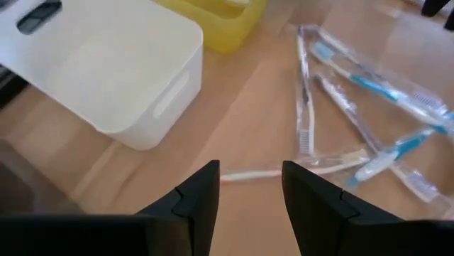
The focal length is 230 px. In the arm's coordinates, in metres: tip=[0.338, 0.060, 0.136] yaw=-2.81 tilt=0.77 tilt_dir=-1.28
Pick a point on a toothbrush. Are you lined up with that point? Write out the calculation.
Toothbrush: pixel (323, 53)
Going straight down, the gripper lands at: (234, 205)
Offset right in the picture ≈ 0.123 m
Offset up in the picture ≈ 0.194 m
Picture right, in the arm's axes = (cos(yaw), sin(yaw)) = (cos(-2.81), sin(-2.81)) = (-0.946, -0.326)
Picture up, in the arm's axes = (-sin(yaw), cos(yaw)) = (0.326, -0.946)
Move = offset right × picture right + offset up × picture up = 0.123 × (-0.946, -0.326) + 0.194 × (0.326, -0.946) = (-0.053, -0.224) m
Target = tip + move = (0.338, 0.060) + (-0.053, -0.224) = (0.285, -0.164) m
Distance to move = √((-0.053)² + (-0.224)²) = 0.230 m
Lined up (within 0.02 m)? 0.230 ≥ 0.02, so no
